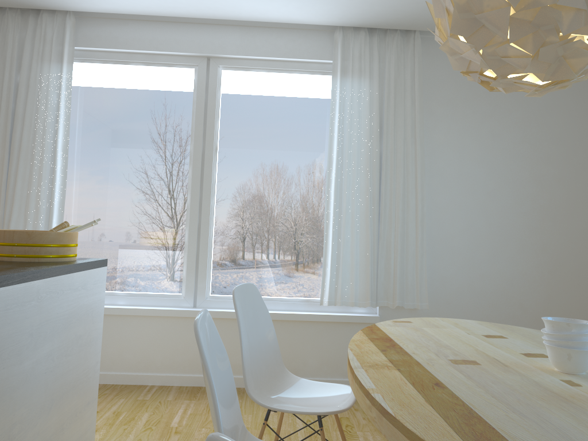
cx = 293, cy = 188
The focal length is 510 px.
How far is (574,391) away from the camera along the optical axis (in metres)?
1.37

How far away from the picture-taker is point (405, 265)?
147 inches

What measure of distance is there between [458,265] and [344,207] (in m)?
0.98

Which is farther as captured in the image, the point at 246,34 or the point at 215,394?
the point at 246,34

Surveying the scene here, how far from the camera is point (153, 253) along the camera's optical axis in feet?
12.6

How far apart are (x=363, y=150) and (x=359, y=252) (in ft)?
2.50

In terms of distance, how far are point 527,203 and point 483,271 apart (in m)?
0.63

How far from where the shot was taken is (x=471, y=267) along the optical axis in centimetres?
383

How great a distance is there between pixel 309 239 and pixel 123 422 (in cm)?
175

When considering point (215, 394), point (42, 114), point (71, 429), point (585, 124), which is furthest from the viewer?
point (585, 124)

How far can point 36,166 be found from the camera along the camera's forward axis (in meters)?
3.66

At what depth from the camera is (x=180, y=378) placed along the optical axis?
12.0ft

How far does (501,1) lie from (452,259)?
2734mm

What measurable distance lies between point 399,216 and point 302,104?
1139 mm

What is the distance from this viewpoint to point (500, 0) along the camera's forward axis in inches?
54.6

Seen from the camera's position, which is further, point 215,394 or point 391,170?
point 391,170

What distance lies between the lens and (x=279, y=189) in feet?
12.8

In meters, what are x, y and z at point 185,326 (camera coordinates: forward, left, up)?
(3.70, 0.79, -1.00)

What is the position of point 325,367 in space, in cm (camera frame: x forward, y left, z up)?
(372, -23, -131)

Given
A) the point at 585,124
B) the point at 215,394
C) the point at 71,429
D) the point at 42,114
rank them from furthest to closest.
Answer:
the point at 585,124, the point at 42,114, the point at 71,429, the point at 215,394

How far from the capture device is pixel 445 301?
150 inches

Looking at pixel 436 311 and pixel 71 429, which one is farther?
pixel 436 311

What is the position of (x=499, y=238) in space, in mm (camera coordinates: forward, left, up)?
(3860, -1559, -381)
